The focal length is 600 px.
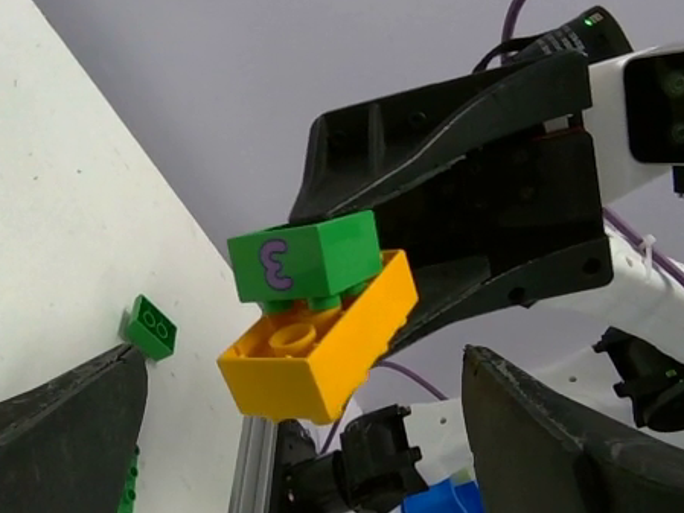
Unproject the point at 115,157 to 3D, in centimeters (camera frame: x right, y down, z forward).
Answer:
(-22.5, -9.8, 58.9)

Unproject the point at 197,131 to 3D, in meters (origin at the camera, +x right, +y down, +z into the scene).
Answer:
(-0.170, -0.146, 0.705)

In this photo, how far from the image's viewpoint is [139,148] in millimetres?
647

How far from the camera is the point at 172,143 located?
70.9cm

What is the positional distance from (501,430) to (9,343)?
0.351 m

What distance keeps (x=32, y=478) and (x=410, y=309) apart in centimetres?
13.0

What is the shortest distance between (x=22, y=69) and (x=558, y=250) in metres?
0.478

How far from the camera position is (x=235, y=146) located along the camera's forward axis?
71.6 cm

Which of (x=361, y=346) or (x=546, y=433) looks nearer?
(x=546, y=433)

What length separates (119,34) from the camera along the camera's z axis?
2.127 ft

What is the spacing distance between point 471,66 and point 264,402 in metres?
0.597

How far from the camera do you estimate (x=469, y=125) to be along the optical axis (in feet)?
0.685

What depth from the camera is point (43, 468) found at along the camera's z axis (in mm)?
92

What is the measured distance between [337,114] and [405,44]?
472 millimetres

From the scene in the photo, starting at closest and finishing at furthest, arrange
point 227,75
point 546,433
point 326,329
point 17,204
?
point 546,433, point 326,329, point 17,204, point 227,75

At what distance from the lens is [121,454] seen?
127 mm

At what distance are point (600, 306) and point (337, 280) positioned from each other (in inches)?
12.49

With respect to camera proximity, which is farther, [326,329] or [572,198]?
[572,198]

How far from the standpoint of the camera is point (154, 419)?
0.466 m

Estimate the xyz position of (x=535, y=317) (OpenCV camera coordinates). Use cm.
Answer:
(27.2, 8.6, 84.7)

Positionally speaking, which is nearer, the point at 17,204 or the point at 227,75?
the point at 17,204

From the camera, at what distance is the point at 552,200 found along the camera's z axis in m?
0.241

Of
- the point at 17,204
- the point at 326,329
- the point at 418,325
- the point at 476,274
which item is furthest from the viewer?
the point at 17,204
